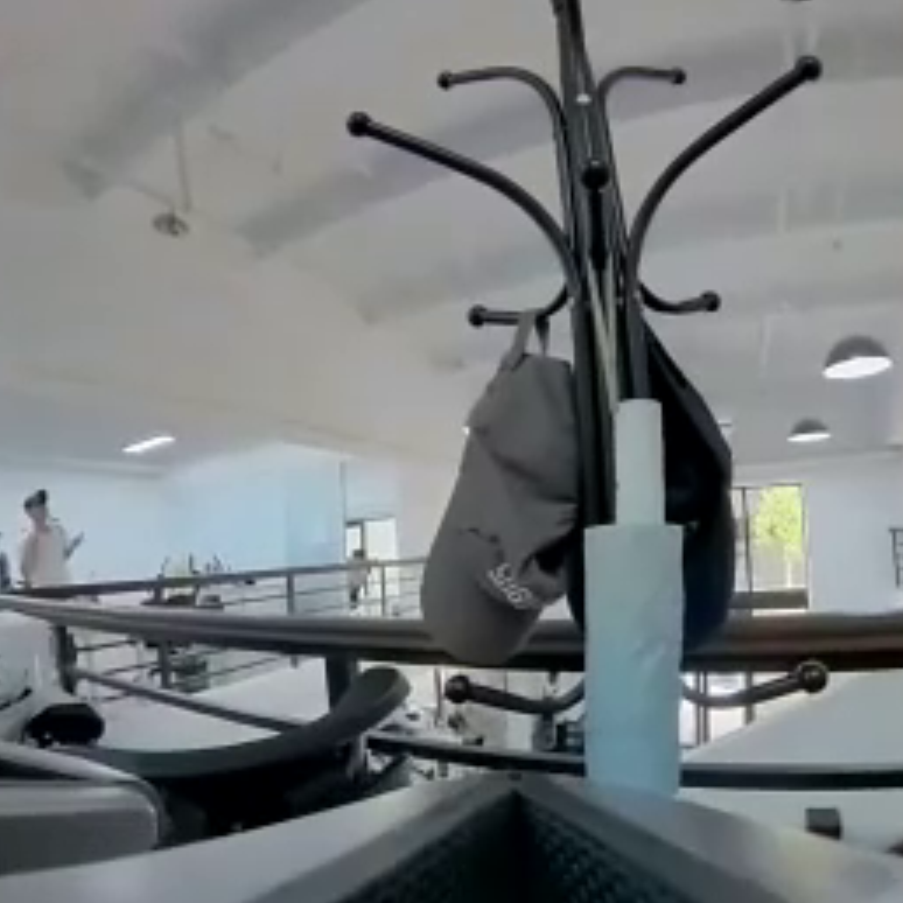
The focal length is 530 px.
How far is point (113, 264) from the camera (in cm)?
313.8
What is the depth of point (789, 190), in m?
3.12
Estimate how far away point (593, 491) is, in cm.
39.8
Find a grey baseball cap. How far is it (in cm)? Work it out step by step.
Location: (502, 544)
Opposite edges: (457, 483), (575, 518)
Size in the image = √((575 - 457)² + (518 - 483)²) = 123 px
Physical size ≈ 9.6 cm
Depth = focal length · physical size / size in the image = 530 · 9.6 / 123 = 41.4 cm
